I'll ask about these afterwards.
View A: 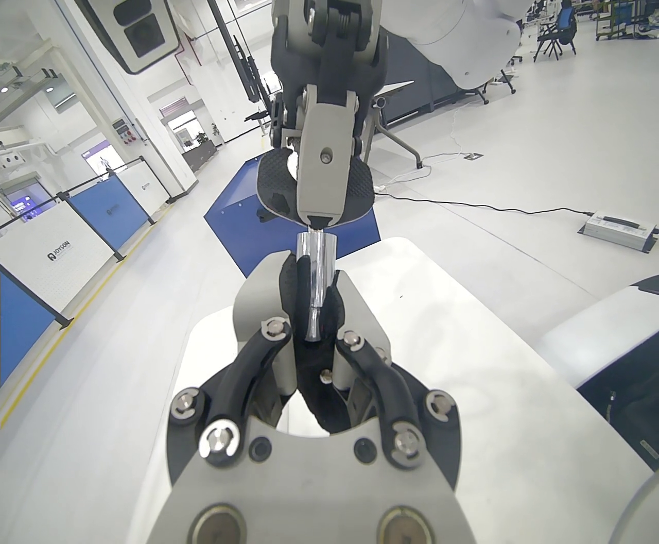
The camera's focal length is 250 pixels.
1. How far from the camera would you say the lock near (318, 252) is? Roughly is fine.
0.1 m.
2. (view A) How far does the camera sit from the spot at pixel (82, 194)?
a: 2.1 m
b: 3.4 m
b
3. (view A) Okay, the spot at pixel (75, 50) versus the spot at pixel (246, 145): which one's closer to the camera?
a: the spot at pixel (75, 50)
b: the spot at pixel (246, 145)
a
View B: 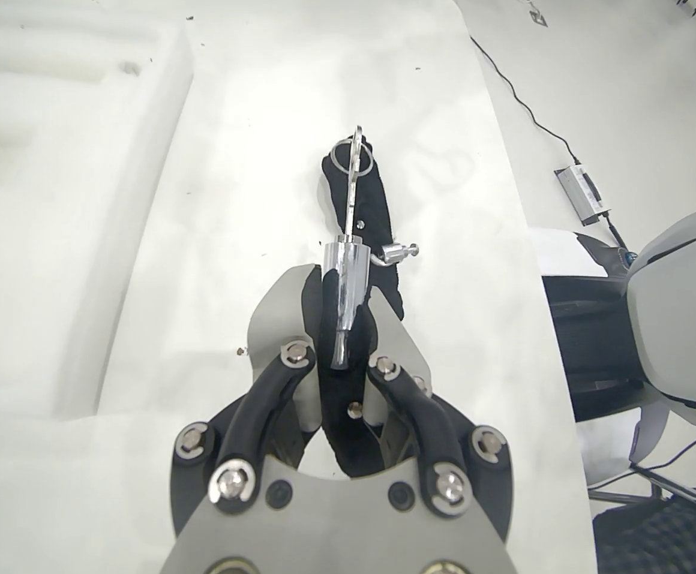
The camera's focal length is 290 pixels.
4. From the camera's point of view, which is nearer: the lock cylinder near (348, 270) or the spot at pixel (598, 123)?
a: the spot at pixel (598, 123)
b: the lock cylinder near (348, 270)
b
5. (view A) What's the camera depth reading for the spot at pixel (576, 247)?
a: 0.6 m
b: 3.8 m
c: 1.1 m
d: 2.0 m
c
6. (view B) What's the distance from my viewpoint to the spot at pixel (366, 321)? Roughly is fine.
0.1 m.
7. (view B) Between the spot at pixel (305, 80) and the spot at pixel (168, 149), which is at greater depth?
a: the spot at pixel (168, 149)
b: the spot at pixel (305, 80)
b
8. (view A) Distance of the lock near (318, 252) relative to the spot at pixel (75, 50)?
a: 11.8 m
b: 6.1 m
b
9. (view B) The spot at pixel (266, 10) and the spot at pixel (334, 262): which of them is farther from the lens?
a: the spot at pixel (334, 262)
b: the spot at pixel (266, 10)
b
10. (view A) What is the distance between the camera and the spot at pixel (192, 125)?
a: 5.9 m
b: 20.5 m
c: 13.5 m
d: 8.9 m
a
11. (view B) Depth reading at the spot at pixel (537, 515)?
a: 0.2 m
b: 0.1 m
a
